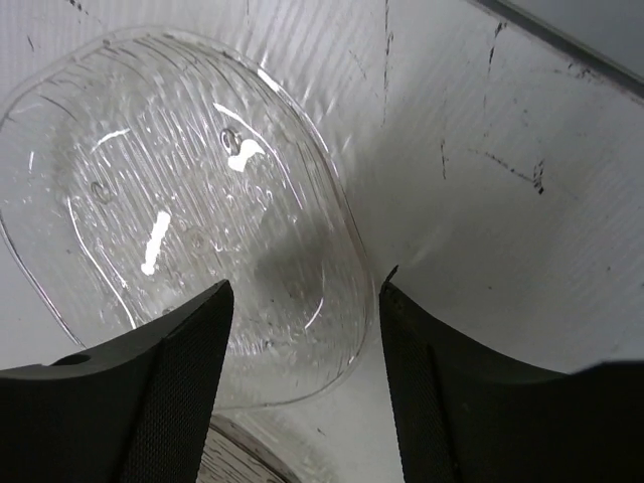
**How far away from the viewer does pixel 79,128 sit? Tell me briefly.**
The distance between the lens and pixel 79,128 is 0.151 m.

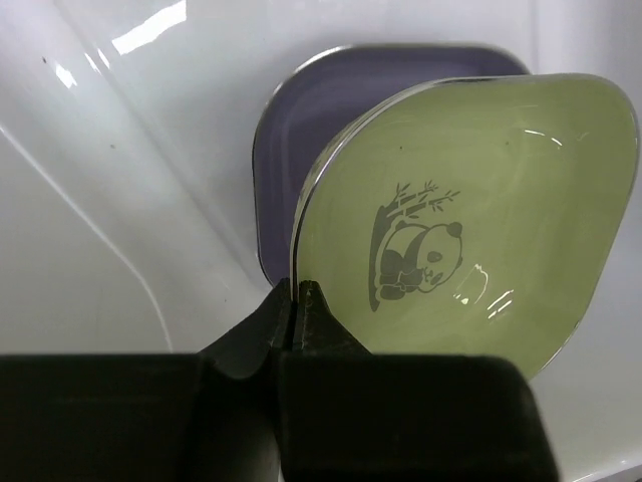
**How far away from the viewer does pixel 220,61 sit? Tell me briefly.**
The distance between the lens and pixel 220,61 is 0.180 m.

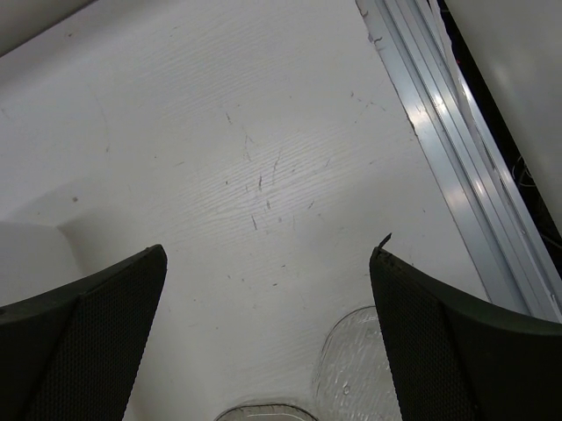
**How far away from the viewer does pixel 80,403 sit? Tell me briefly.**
The distance between the lens and pixel 80,403 is 0.087 m.

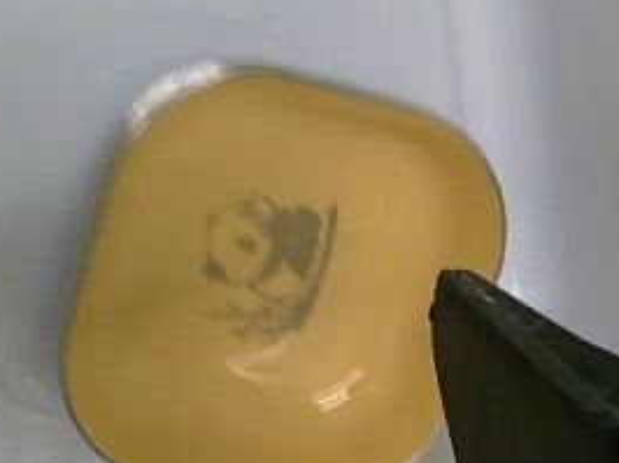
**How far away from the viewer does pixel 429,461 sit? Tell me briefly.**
The distance between the lens and pixel 429,461 is 0.349 m.

